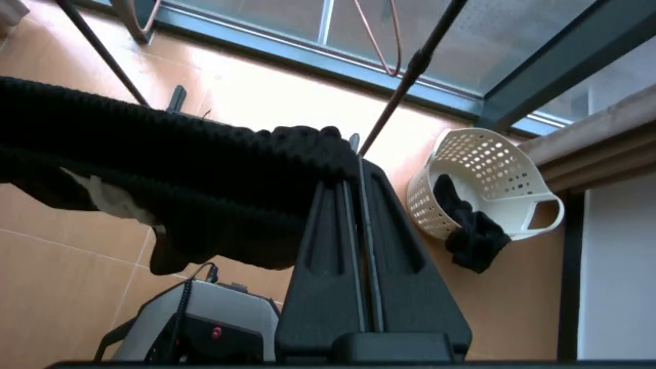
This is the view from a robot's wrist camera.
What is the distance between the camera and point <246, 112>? about 1413mm
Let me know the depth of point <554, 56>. about 1071mm
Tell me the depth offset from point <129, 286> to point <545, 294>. about 220mm
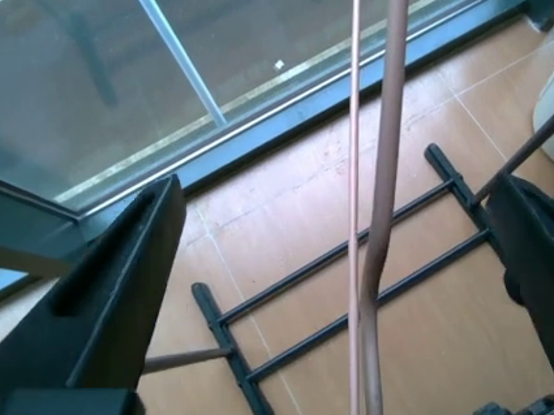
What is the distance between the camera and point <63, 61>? about 810mm
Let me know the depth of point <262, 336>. about 1124mm
